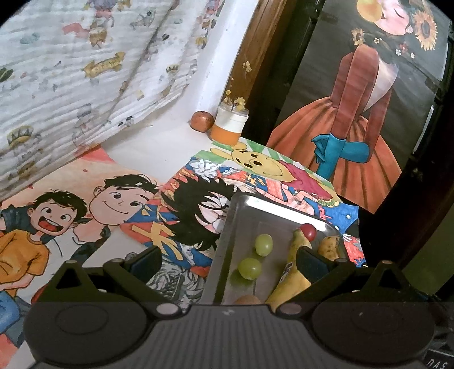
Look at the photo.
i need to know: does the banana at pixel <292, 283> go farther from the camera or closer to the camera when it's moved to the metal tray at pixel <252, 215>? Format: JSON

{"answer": "farther"}

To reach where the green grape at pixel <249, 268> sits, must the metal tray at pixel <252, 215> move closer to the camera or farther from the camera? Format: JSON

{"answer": "closer"}

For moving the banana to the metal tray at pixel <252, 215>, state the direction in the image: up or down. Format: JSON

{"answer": "up"}

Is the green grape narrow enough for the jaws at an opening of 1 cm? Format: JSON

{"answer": false}

